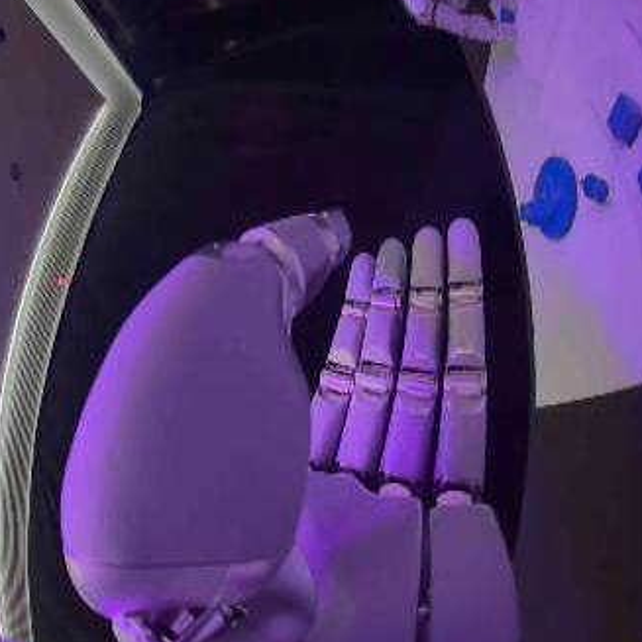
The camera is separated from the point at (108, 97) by forty-one inches.
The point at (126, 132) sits forty-five inches from the camera.
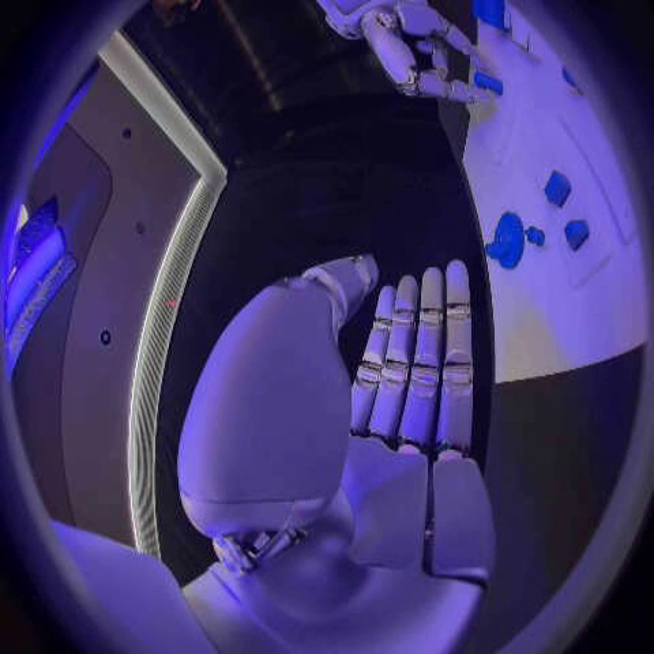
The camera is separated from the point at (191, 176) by forty-five inches.
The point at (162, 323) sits forty-one inches from the camera.
